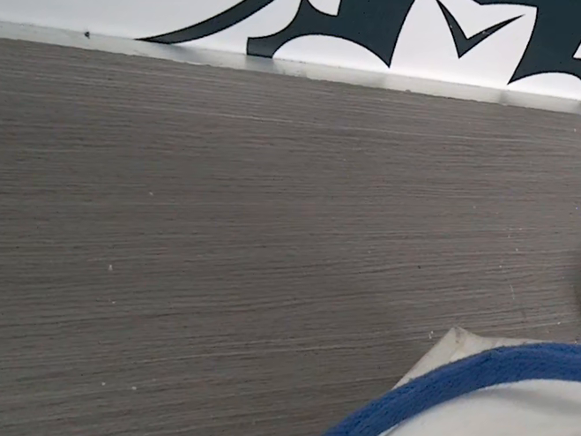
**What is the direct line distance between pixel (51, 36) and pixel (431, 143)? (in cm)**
27.8

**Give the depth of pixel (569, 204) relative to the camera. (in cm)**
50.4

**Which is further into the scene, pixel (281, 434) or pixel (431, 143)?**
pixel (431, 143)

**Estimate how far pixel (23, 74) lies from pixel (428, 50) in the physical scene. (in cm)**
30.0

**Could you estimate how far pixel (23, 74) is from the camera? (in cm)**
47.7

